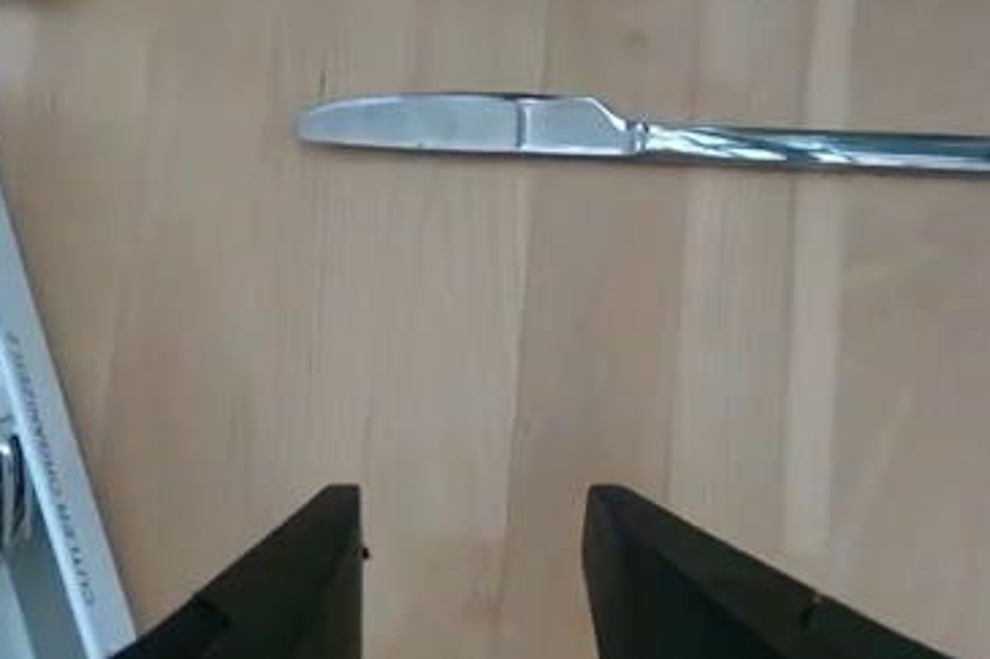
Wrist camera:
Seen from the camera, in which direction would pushing the slim shiny knife at pixel 405,123 sideways first bring it nearer to the slim handle at pixel 749,145: right or left? Answer in JSON.
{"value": "right"}
Suppose the slim shiny knife at pixel 405,123 gets towed away from the slim handle at pixel 749,145. Which side of the slim shiny knife at pixel 405,123 is at the back, left or right? Answer in JSON.
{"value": "right"}
